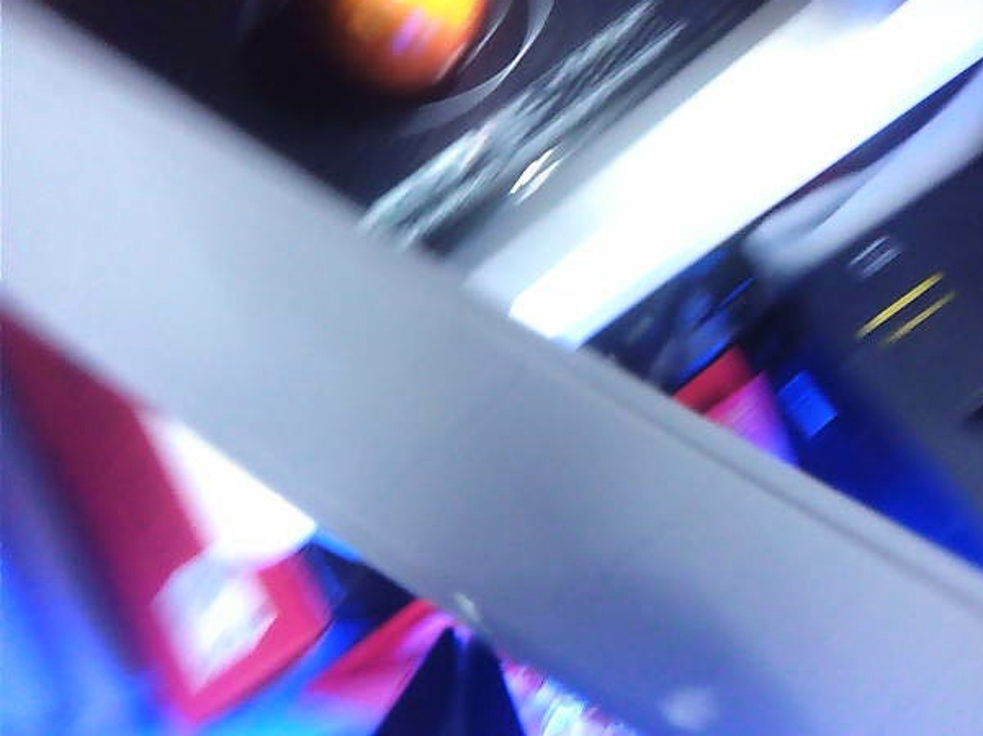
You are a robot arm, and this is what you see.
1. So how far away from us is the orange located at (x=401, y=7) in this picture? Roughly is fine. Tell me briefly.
About 0.34 m.
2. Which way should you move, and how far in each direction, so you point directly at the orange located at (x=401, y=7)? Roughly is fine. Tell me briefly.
0.06 m to the left and 0.05 m up, then it's aligned.
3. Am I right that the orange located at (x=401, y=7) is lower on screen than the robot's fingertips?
No.
